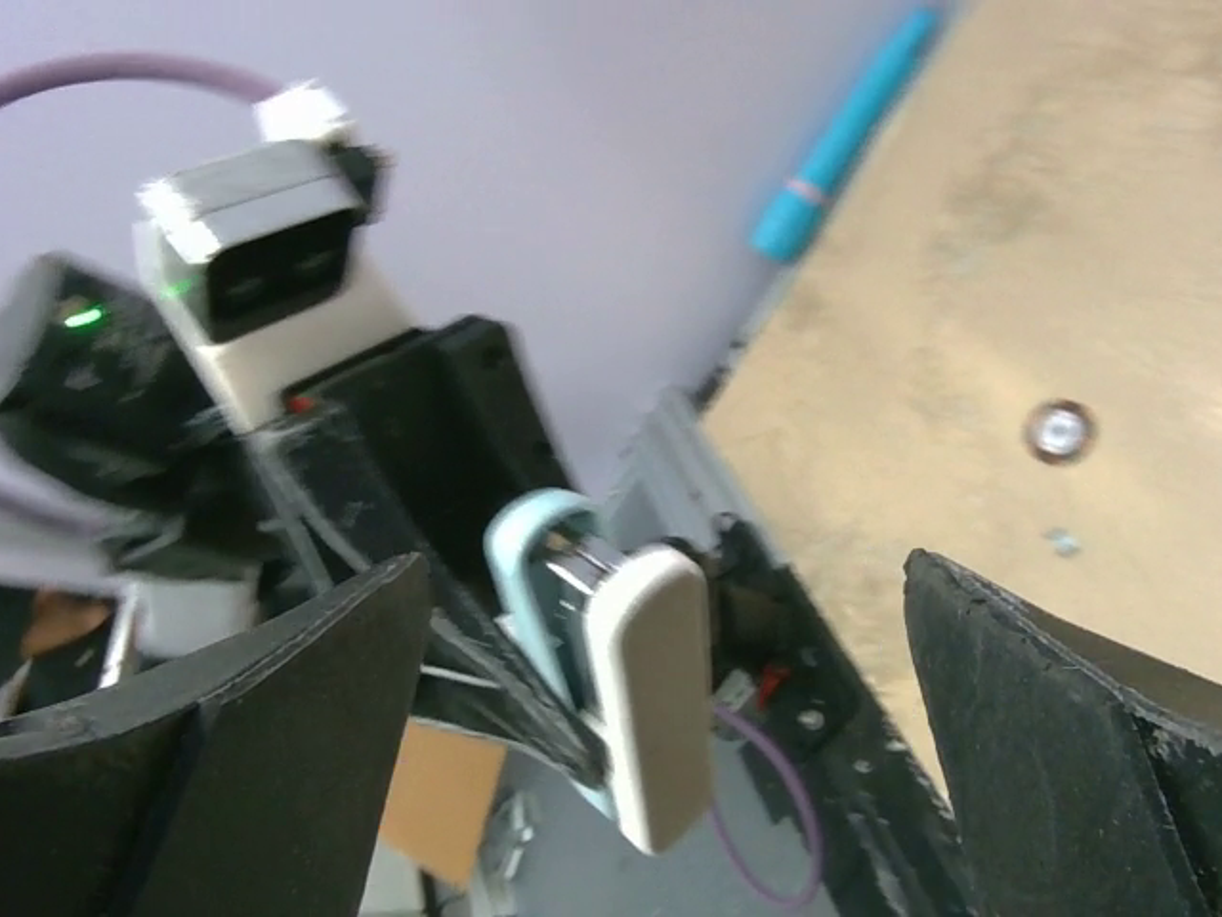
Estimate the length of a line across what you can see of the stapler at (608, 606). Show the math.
Real span ≈ 9.4 cm
Opposite edges: (557, 489), (700, 814)
Apparent span = √((700 − 557)² + (814 − 489)²) = 355 px
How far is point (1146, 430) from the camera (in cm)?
45.6
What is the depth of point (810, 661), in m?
0.607
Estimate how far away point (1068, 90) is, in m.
0.544
